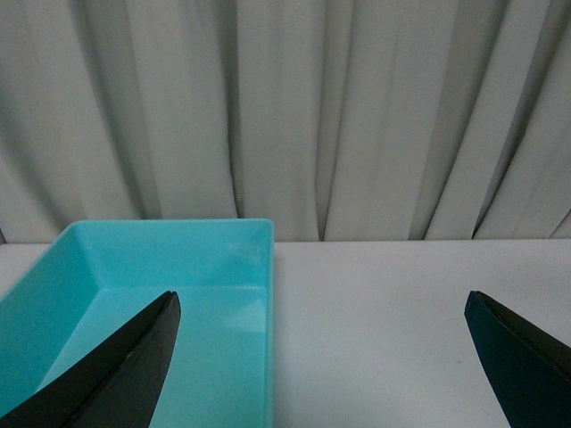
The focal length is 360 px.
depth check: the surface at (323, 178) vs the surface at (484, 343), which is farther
the surface at (323, 178)
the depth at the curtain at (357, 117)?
about 0.449 metres
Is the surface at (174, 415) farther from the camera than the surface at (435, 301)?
no
